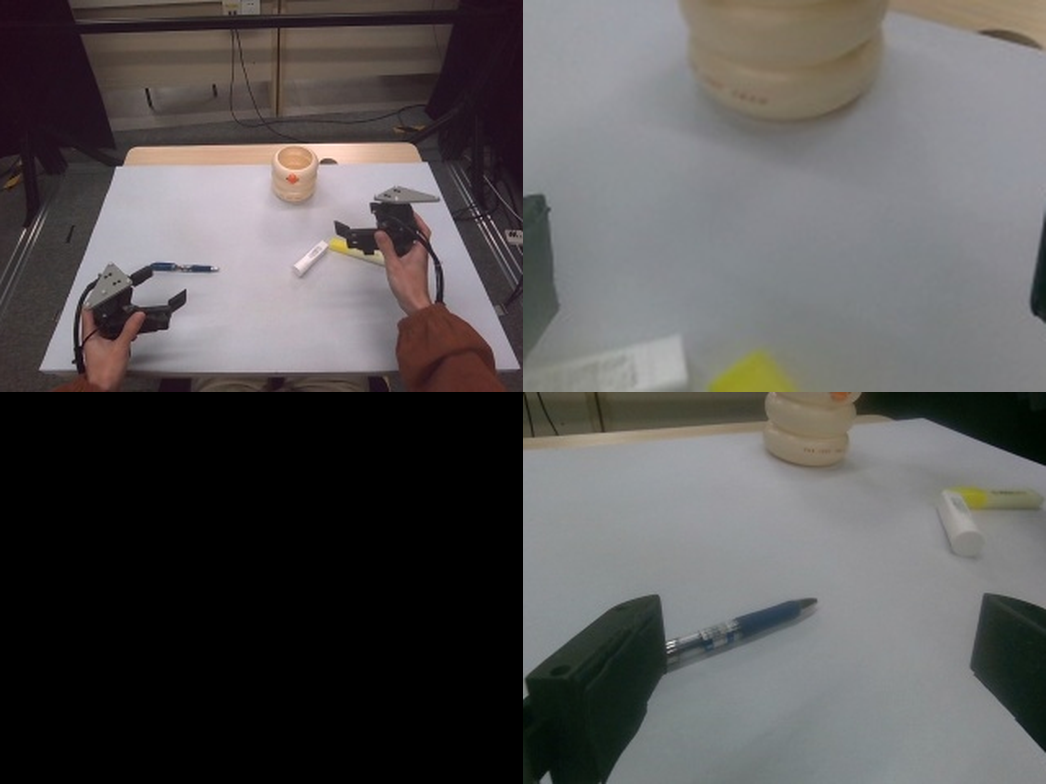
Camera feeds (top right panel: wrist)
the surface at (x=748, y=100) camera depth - 10.3 inches
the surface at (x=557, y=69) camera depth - 12.2 inches
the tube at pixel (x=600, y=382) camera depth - 6.7 inches
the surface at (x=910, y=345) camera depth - 8.0 inches
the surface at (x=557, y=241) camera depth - 9.1 inches
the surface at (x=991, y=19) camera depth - 14.6 inches
